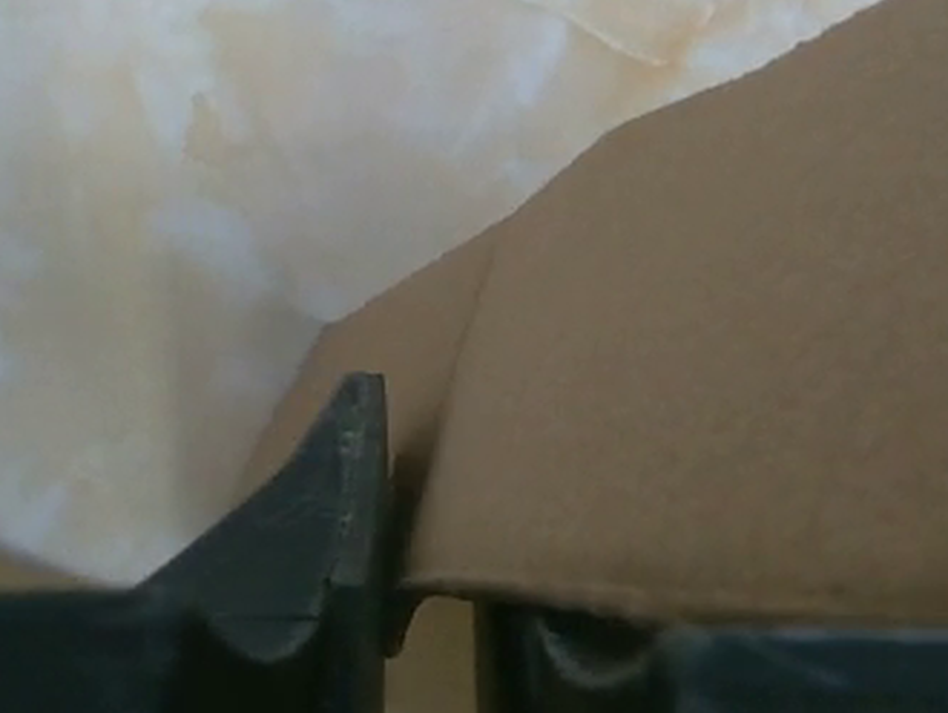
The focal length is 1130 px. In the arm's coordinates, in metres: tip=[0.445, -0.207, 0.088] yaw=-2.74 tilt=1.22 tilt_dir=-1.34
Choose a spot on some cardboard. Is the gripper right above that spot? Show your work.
Cardboard: at (874, 334)
Spot straight below the gripper: (432, 402)
Gap right in the image ≈ -0.005 m, ignoring height (the point only appears right of the landing spot because of the viewpoint)
Gap up in the image ≈ -0.010 m, ignoring height (the point only appears above the landing spot because of the viewpoint)
Image right, in the arm's axes = (cos(yaw), sin(yaw)) = (cos(-2.74), sin(-2.74)) = (-0.920, -0.391)
Image up, in the arm's axes = (-sin(yaw), cos(yaw)) = (0.391, -0.920)
Move = gap right × image right + gap up × image up = -0.005 × (-0.920, -0.391) + (-0.010) × (0.391, -0.920) = (0.001, 0.011) m
New position = tip + move = (0.445, -0.207) + (0.001, 0.011) = (0.446, -0.196) m
Length of the move = √(0.001² + 0.011²) = 0.011 m
Lined up (within 0.02 m)? 0.011 < 0.02, so yes
